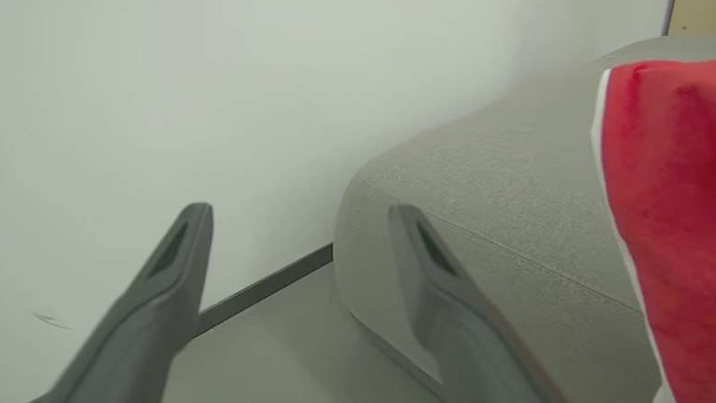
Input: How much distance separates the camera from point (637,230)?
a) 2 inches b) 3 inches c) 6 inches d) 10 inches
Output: d) 10 inches
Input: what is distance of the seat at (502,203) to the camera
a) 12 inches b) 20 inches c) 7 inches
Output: b) 20 inches
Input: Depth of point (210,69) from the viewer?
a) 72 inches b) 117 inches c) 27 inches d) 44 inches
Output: c) 27 inches
